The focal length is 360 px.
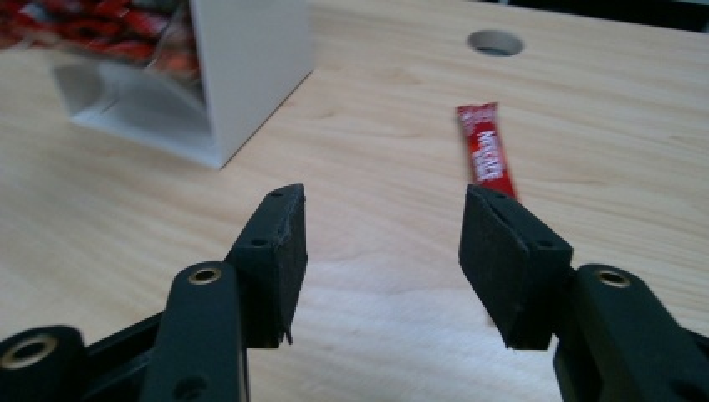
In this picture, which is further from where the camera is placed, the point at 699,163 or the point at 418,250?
the point at 699,163

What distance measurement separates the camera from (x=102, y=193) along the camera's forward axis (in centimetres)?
21.8

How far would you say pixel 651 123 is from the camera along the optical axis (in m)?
0.25

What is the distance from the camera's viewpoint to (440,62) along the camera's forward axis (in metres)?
0.30

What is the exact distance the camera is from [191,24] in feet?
0.58

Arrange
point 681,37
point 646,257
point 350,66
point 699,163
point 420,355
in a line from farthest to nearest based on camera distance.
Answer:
point 681,37 > point 350,66 > point 699,163 > point 646,257 > point 420,355

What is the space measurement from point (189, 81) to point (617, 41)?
361 millimetres

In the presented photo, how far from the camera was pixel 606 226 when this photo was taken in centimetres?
19.5

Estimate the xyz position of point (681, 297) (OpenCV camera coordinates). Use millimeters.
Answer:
(153, 45, 168)

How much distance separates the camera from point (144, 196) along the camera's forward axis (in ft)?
0.71

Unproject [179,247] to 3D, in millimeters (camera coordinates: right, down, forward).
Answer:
(-92, 25, 192)

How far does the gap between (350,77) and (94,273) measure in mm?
217

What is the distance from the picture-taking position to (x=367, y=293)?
173 millimetres

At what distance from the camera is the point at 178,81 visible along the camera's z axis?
0.19 m

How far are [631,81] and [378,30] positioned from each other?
21.5cm

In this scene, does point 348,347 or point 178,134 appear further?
point 178,134

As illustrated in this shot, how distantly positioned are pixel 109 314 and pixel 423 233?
0.518 ft
